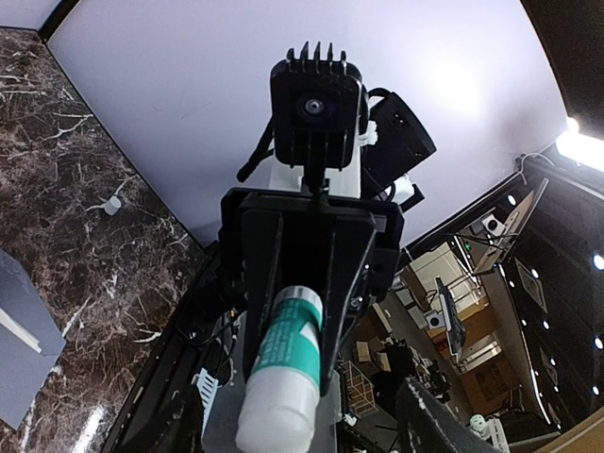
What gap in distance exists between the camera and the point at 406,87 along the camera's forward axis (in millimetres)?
605

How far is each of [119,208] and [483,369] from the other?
230.63 inches

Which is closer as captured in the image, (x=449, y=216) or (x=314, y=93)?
(x=314, y=93)

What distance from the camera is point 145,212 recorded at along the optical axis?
58.7cm

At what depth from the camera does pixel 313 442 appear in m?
0.589

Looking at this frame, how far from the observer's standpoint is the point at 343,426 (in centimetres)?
69.2

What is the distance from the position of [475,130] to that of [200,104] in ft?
1.995

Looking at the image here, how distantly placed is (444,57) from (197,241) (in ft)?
2.308

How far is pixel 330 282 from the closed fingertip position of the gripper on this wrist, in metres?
0.051

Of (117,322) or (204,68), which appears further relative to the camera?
(204,68)

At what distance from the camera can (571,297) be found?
10.481 feet

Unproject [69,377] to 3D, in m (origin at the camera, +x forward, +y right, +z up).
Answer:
(0.281, -0.257, -0.172)

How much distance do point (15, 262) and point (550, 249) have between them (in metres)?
5.002

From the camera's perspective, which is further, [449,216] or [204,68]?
[449,216]

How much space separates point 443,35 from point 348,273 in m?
0.665

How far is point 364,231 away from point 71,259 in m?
0.414

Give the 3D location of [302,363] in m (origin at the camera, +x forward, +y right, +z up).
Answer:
(0.095, 0.003, -0.042)

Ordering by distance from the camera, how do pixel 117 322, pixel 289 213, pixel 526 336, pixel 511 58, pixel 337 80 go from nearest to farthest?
1. pixel 337 80
2. pixel 289 213
3. pixel 117 322
4. pixel 511 58
5. pixel 526 336

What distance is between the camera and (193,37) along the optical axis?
588 millimetres

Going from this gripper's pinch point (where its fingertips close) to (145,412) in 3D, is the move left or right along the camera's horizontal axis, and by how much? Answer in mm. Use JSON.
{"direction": "left", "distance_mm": 194}

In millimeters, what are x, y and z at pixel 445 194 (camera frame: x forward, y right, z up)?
(686, 349, 75)

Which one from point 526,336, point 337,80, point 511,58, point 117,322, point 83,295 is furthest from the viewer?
point 526,336

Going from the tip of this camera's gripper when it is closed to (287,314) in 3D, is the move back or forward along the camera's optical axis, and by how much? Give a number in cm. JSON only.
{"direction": "forward", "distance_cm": 3.2}

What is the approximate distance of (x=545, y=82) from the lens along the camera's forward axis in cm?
55.5

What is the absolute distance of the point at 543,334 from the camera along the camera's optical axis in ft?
13.478

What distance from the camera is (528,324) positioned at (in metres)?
4.495

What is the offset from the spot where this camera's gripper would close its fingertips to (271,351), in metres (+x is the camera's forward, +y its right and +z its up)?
(0.008, -0.010, 0.014)
